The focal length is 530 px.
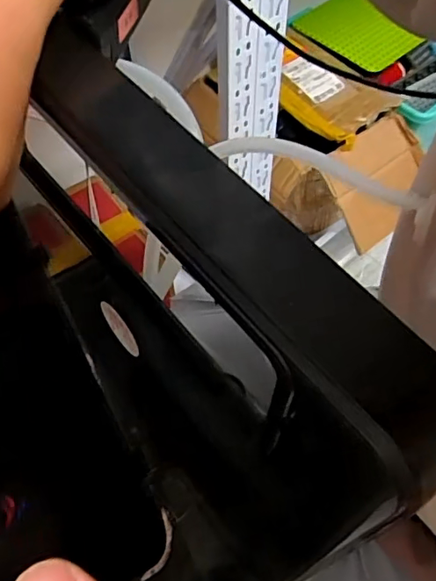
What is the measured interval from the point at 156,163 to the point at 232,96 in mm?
569

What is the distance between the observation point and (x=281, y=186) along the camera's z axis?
1.057 m

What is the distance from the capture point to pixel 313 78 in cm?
110.1

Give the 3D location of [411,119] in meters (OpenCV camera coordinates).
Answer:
(0.408, -0.359, 1.122)

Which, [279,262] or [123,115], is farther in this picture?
[123,115]

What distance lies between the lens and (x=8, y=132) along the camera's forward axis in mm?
186

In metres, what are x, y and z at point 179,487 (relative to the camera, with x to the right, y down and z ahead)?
(-0.028, 0.147, 0.394)

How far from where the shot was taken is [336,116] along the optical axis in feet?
3.461

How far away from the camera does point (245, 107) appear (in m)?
0.732

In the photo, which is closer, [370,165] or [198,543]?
[198,543]

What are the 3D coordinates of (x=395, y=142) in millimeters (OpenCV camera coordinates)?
(362, -302, 1088)

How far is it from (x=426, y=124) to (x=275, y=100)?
0.503 meters

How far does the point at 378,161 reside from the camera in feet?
3.547

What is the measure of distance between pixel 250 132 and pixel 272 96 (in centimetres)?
5.8

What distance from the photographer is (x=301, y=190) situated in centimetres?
111.1

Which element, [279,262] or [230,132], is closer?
[279,262]

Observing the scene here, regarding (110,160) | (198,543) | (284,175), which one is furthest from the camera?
(284,175)

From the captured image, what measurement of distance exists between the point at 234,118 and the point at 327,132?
1.228 ft

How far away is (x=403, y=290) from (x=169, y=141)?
0.215 m

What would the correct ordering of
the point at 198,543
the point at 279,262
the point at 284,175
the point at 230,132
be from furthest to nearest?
the point at 284,175 > the point at 230,132 > the point at 198,543 > the point at 279,262

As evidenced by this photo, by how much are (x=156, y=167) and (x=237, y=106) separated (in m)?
0.586

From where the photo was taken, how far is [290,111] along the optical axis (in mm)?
1041

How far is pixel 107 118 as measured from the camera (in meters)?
0.183
